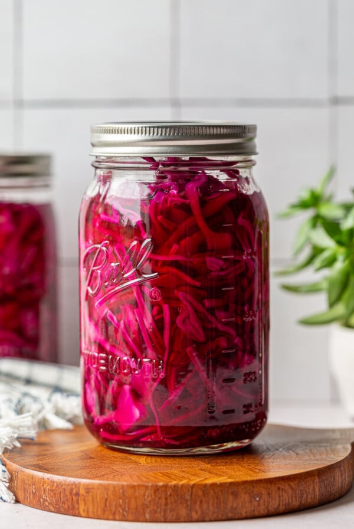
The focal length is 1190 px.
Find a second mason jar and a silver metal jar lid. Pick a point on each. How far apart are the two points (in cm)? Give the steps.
Second mason jar: pixel (174, 290), depth ≈ 62.5 cm
Silver metal jar lid: pixel (173, 138), depth ≈ 62.2 cm
Offset across the image ≈ 8.0 cm
Depth offset = 62.5 − 62.2 = 0.3 cm
Distance = √(offset across the image² + depth offset²) = √(8.0² + 0.3²) = 8.0 cm
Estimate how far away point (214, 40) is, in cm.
92.8
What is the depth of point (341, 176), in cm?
93.4
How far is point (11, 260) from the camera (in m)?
0.867
